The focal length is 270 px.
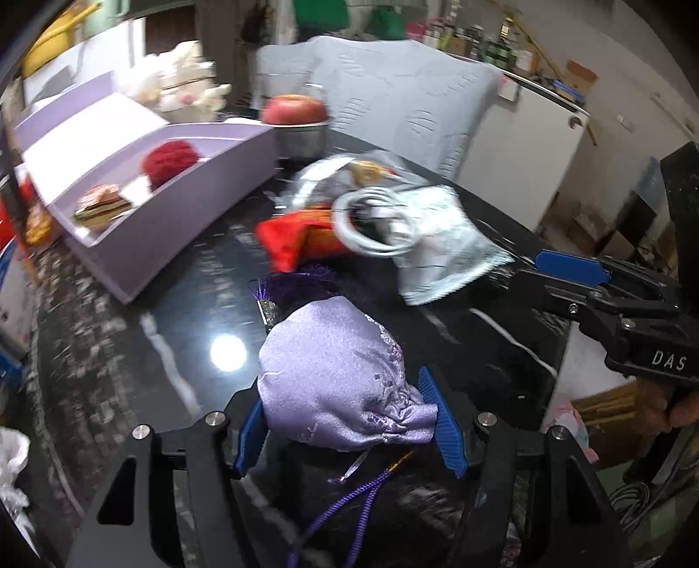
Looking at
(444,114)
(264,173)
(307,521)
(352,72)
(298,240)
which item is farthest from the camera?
(352,72)

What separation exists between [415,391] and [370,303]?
0.09 m

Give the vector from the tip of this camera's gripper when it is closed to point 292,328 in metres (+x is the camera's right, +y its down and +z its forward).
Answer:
(-0.021, -0.022, -0.029)

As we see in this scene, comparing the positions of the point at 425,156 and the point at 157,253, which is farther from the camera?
the point at 425,156

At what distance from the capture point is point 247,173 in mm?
239

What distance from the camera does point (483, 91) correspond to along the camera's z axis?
12.22 inches

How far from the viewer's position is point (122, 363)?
0.418 feet

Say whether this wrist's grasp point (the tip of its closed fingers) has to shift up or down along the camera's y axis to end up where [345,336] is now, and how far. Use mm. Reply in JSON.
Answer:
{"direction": "up", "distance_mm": 20}

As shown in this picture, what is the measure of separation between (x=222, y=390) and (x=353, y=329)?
0.09m

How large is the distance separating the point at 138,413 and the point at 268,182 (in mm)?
252

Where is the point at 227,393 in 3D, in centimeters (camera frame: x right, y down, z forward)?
(-6.6, 5.4, 13.0)

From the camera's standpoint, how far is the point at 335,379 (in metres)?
0.09

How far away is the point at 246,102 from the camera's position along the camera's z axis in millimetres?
1911

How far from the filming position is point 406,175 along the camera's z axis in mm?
208

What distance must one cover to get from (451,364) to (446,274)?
5.9 centimetres

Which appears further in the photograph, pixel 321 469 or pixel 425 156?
pixel 425 156

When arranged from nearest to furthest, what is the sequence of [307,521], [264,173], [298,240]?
1. [307,521]
2. [298,240]
3. [264,173]

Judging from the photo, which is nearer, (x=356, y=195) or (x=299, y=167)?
(x=356, y=195)

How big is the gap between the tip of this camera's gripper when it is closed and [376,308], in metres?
0.06

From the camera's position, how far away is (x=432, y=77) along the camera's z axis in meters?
0.37

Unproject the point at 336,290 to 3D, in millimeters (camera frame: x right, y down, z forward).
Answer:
(-8, -4, 180)

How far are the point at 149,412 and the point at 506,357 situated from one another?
230 millimetres

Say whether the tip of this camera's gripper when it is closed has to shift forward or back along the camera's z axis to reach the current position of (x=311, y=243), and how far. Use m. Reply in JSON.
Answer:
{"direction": "forward", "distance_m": 0.042}

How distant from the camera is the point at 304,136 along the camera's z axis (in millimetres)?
263

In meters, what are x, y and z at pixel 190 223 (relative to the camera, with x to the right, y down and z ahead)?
(-0.135, -0.062, 0.195)

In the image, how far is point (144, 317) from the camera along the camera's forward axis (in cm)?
15.1

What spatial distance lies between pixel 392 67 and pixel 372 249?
0.52 meters
